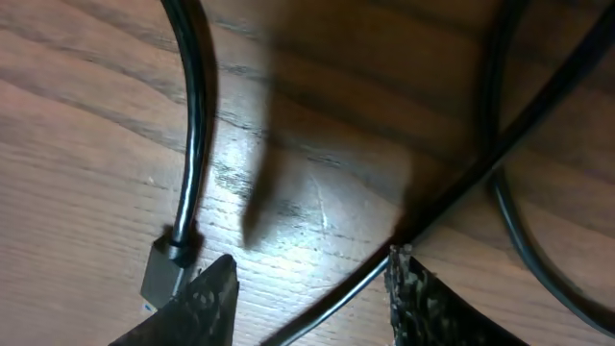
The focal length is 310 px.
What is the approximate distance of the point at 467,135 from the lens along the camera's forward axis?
0.080 meters

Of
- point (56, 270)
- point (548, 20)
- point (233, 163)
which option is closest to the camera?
point (548, 20)

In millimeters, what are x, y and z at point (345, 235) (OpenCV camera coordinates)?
(13, 20, 98)

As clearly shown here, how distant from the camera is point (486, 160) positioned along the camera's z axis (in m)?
0.081

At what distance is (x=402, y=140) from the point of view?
0.083 meters

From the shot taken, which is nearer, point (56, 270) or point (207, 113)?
point (207, 113)

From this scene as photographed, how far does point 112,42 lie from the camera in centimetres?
7.9

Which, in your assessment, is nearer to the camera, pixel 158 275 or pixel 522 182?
pixel 522 182

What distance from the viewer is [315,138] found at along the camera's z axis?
85mm

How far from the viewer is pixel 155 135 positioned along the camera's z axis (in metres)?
0.090

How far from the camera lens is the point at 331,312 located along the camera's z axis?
112mm

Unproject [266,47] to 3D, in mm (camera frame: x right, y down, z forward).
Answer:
(-9, -30, 76)

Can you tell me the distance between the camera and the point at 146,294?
4.37 inches

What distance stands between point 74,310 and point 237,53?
133 millimetres

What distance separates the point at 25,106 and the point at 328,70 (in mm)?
88

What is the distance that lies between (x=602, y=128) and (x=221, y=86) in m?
0.095

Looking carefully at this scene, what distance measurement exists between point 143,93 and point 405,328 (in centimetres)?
9.4
